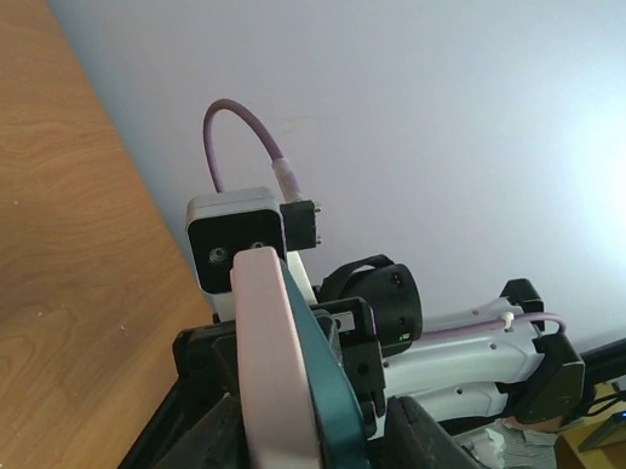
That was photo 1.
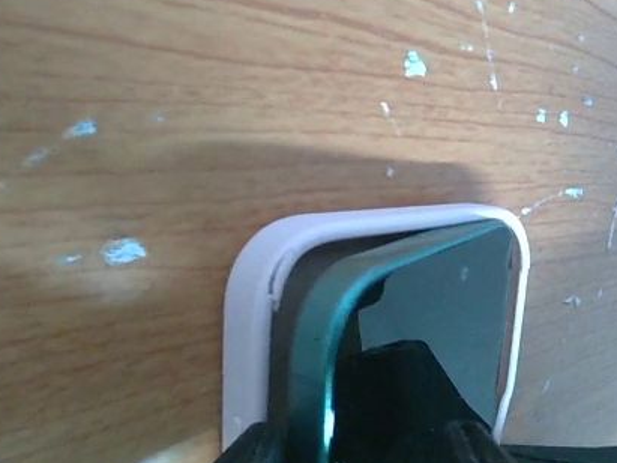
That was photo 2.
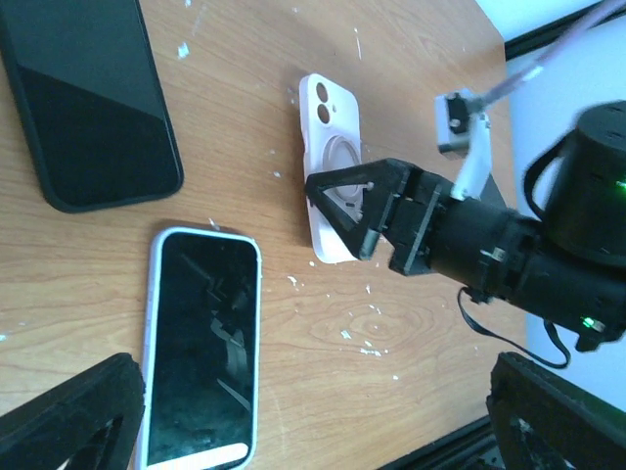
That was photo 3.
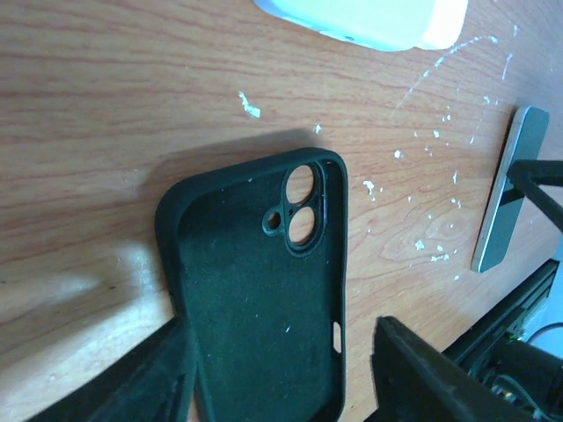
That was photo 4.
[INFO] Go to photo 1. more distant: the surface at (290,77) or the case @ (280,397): The surface at (290,77)
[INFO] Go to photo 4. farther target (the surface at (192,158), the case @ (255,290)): The case @ (255,290)
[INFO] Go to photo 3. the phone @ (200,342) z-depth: 23.5 cm
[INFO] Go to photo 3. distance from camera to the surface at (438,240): 24.0 cm
